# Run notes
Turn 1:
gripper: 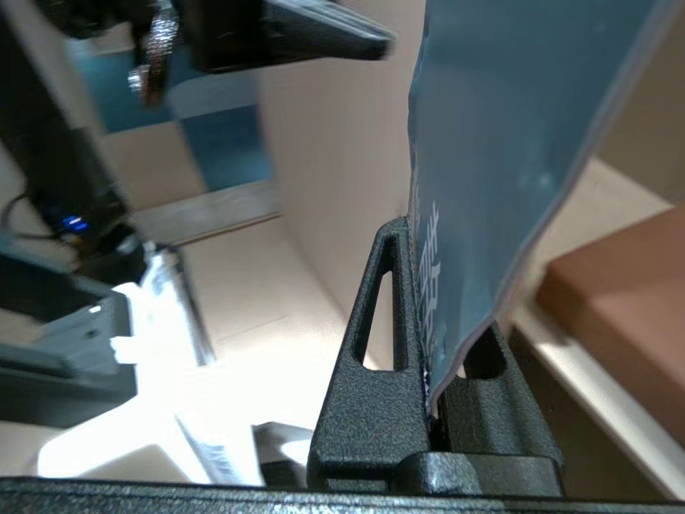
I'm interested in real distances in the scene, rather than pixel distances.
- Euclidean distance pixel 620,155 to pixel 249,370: 1008 millimetres
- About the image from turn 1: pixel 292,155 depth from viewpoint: 1182 millimetres
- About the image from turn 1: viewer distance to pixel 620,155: 943 millimetres
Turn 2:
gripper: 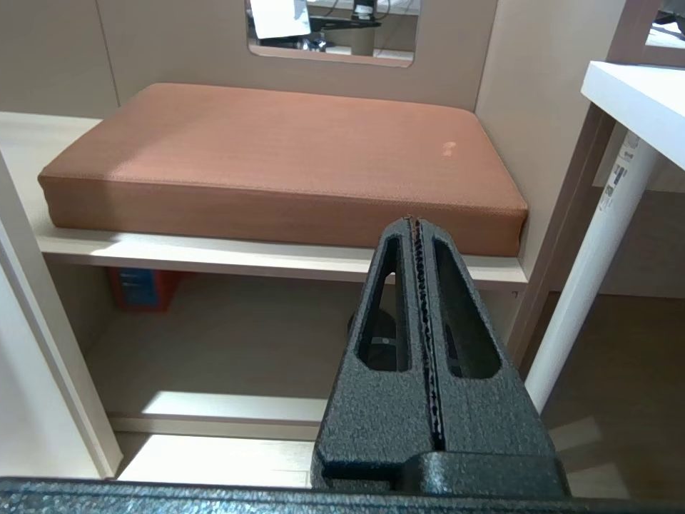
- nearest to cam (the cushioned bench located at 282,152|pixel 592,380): the cushioned bench located at 282,152
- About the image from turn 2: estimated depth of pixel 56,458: 745 millimetres
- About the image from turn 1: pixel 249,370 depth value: 1192 millimetres
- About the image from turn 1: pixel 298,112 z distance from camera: 1031 millimetres
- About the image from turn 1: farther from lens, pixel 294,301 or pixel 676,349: pixel 294,301
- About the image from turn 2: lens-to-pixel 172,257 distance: 638 millimetres
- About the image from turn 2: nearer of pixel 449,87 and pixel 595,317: pixel 449,87
